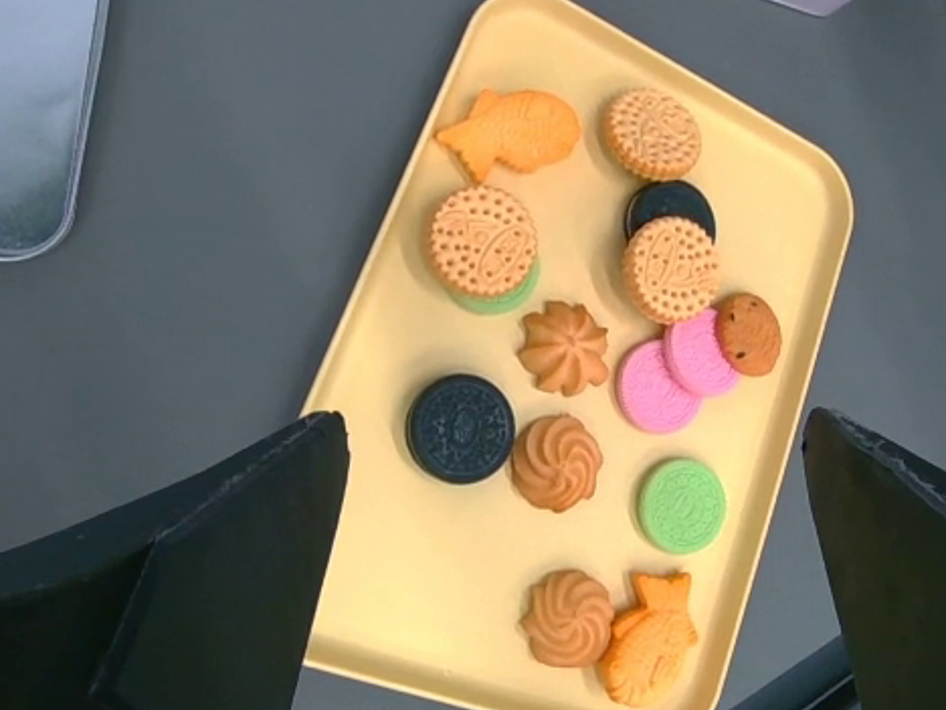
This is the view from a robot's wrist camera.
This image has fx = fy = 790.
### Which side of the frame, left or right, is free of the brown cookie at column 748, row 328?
Left

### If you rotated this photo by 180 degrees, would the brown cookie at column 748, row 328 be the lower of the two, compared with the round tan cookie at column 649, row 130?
No

